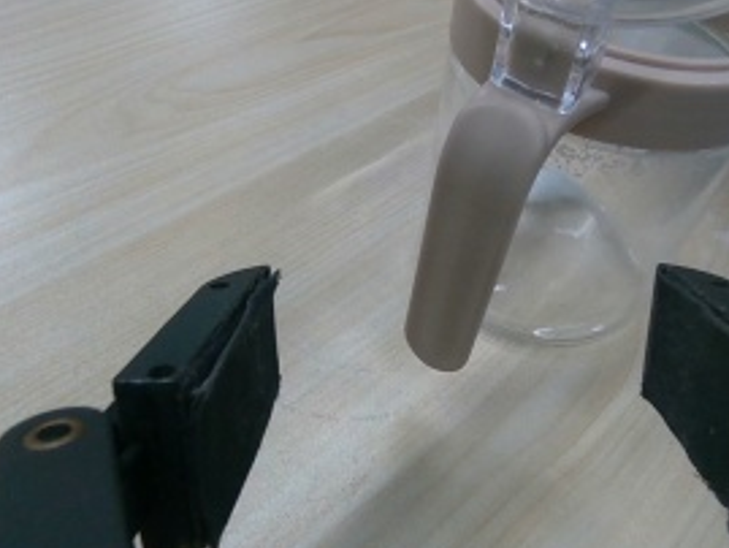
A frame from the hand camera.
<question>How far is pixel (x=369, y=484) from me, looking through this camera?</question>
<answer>around 5.9 in</answer>
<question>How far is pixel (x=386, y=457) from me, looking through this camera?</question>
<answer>around 6.1 in</answer>
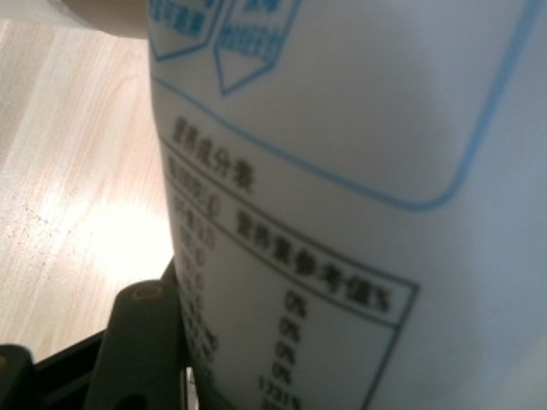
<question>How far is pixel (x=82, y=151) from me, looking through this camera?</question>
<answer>around 8.0 in</answer>
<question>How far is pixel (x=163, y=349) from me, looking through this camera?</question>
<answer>around 2.7 in</answer>
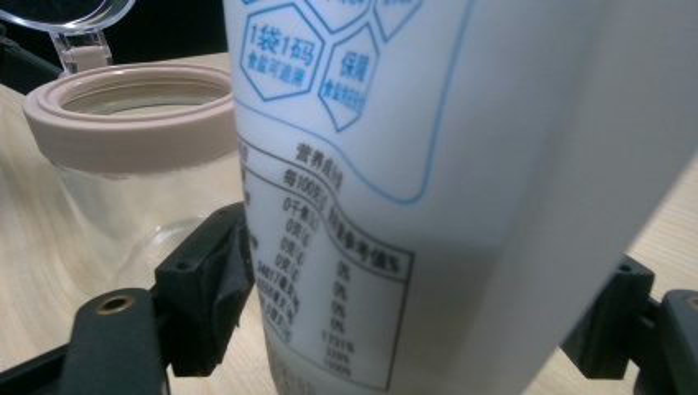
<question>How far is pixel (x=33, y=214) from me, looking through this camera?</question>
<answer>around 8.5 in</answer>
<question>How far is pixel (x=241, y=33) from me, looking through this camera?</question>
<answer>around 2.0 in</answer>
